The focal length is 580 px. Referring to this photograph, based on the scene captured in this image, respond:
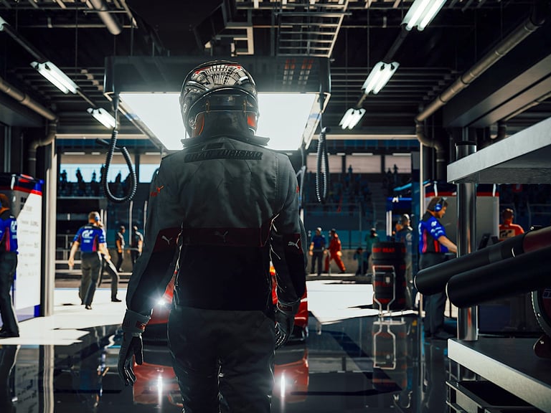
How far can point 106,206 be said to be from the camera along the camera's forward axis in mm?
23448

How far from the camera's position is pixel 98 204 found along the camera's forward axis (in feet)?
77.0

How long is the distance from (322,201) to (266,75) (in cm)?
123

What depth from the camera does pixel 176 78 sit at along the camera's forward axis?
5.09 m

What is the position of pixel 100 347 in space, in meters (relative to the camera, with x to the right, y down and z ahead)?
(-1.94, 1.56, 6.32)

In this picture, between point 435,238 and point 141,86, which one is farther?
point 435,238

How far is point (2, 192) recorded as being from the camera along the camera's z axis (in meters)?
8.55

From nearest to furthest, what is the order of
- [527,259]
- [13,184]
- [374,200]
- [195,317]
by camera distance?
[527,259], [195,317], [13,184], [374,200]

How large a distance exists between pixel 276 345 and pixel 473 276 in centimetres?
168

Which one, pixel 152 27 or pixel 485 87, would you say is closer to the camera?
pixel 152 27

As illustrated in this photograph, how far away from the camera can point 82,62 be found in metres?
8.07

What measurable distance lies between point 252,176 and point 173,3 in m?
2.66

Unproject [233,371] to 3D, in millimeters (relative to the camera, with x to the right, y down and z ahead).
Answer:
(-152, 596, 2083)

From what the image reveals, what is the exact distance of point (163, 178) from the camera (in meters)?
2.21

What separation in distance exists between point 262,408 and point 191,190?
84 centimetres

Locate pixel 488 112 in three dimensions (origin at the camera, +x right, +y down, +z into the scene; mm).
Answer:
(3149, -1400, 8802)

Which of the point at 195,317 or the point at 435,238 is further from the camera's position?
the point at 435,238

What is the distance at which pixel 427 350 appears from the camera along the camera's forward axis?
648cm

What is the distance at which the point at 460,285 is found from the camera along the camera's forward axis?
0.72m

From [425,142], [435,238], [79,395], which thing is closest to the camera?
[79,395]

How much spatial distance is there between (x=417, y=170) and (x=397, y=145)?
582 inches

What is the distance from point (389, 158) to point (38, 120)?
2712 cm

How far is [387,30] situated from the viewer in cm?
773
